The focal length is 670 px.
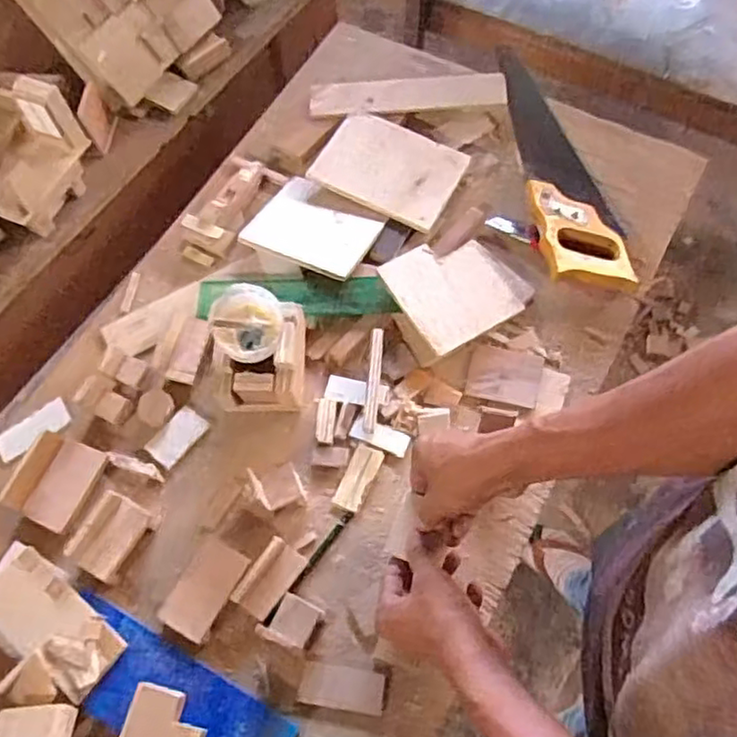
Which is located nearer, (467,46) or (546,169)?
(546,169)

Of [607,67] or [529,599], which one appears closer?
[529,599]

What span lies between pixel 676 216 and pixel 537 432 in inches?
17.58

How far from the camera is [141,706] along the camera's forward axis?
1.851 feet

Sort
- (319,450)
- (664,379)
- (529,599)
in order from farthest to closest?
(529,599) > (319,450) > (664,379)

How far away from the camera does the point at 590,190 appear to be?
0.801 meters

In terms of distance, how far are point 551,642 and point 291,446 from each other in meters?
0.868

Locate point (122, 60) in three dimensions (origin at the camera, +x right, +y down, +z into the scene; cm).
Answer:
(-30.1, -37.8, 82.7)

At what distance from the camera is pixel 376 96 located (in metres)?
0.859

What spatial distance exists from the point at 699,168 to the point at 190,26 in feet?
2.162

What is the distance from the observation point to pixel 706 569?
1.198 ft

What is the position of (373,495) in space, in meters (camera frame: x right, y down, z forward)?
(0.005, 0.125, 0.664)

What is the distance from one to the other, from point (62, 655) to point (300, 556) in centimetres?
22.1

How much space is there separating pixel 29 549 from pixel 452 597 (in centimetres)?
40.5

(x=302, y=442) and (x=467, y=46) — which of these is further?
(x=467, y=46)

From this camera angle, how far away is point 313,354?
2.405 ft

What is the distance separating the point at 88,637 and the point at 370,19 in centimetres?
210.9

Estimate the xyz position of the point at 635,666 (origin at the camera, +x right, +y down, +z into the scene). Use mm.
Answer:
(158, 176, 399)

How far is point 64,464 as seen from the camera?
2.220 feet

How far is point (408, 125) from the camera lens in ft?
2.782

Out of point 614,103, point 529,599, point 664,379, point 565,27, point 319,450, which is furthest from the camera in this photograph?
point 565,27

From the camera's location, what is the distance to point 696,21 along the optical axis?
77.16 inches

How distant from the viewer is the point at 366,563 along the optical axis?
637mm
